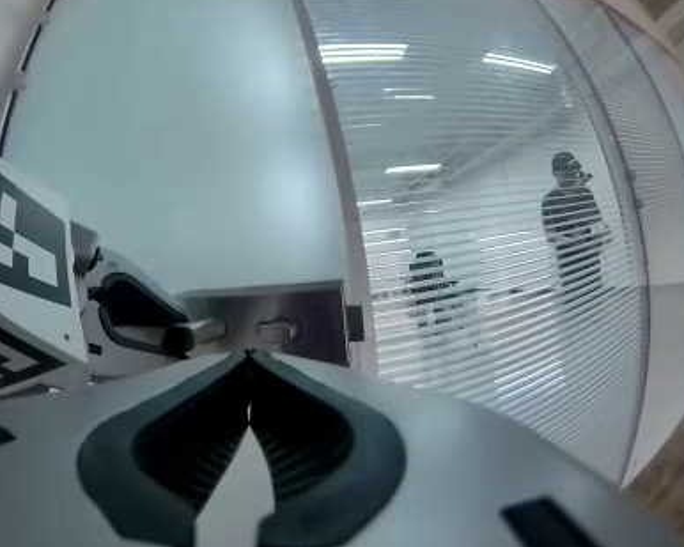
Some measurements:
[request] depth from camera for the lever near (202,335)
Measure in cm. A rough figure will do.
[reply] 19 cm.
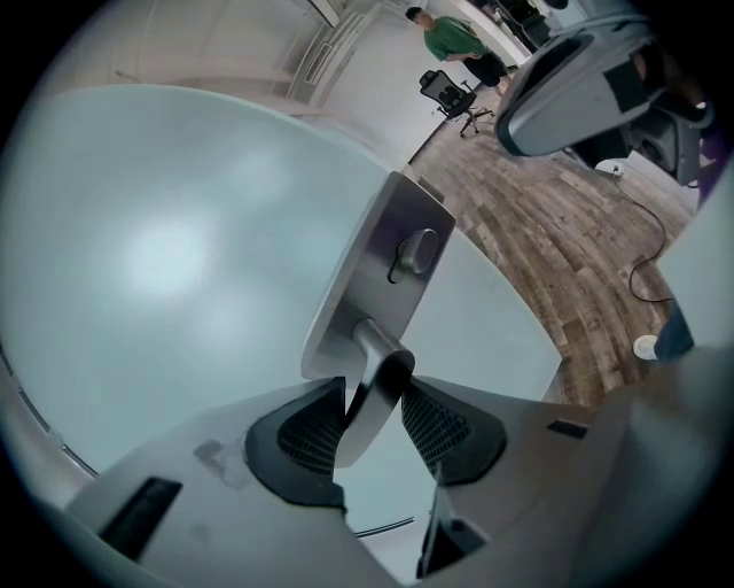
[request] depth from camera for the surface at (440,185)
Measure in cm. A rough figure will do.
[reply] 207 cm.
